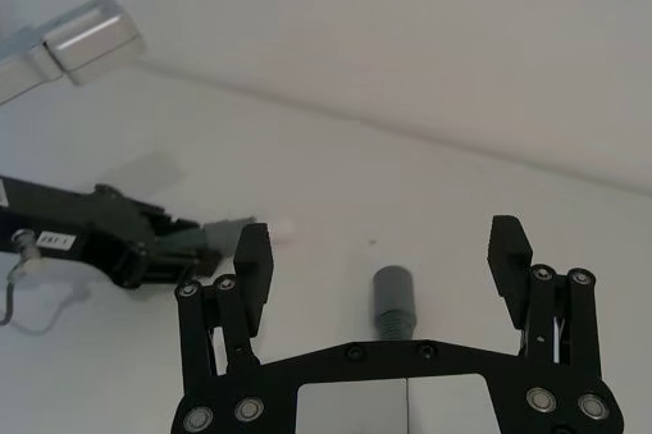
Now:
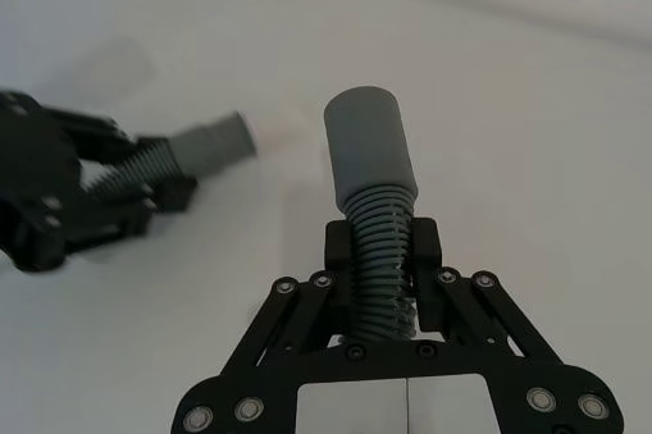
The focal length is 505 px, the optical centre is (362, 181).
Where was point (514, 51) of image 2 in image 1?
[431, 224]
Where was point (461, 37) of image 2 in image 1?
[396, 215]
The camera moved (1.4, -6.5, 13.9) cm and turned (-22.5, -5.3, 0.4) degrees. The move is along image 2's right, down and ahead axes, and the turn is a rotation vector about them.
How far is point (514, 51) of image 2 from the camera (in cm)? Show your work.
In image 1: (431, 224)
Lens distortion: small
Without the rotation = (431, 224) rotated by (22.5, 5.3, -0.4) degrees = (484, 19)
Disparity in y = 19 − 51 = -32 px
Pixels from centre = 19 − 181 = -162 px
Depth = (focal length × move down − pixels from centre × move ahead) / disparity = (505 × (-6.5) − (-162) × 13.9) / (-32) = (-3282.5 − (-2251.8)) / (-32) = -1030.7 / (-32) = 32.2 cm
